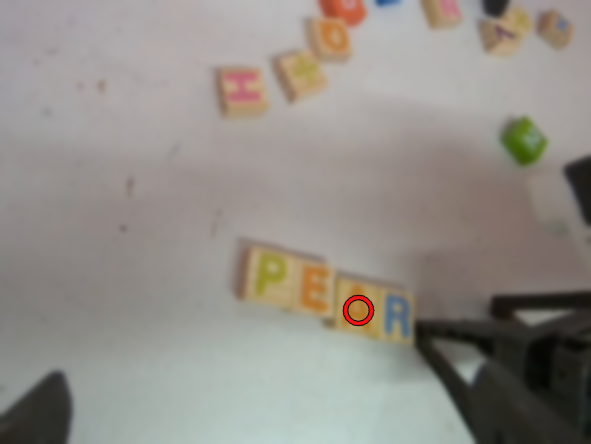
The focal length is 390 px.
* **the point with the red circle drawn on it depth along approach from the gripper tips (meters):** 0.117
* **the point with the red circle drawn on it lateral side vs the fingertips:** right
